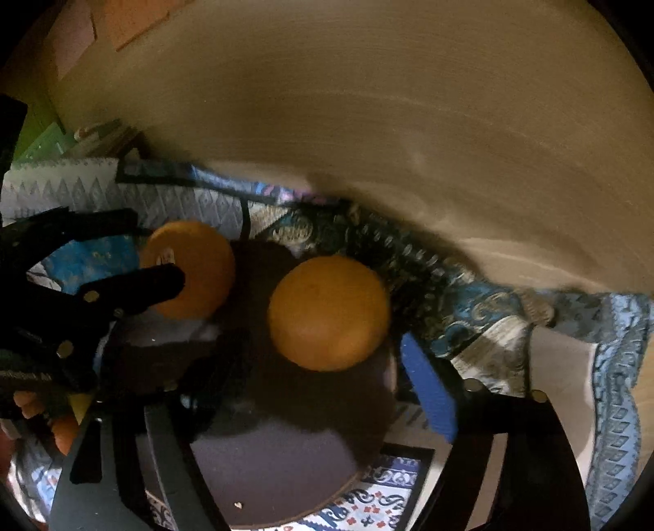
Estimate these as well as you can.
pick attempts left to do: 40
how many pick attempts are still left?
there are 40 pick attempts left.

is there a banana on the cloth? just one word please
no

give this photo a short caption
oranges within a gripper's reach

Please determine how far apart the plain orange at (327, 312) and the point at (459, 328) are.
~10.7 cm

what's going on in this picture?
two oranges sit by a dark round plate on a patterned cloth over a wooden surface, with black gripper parts around the edges.

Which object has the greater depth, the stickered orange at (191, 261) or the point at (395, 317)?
The point at (395, 317)

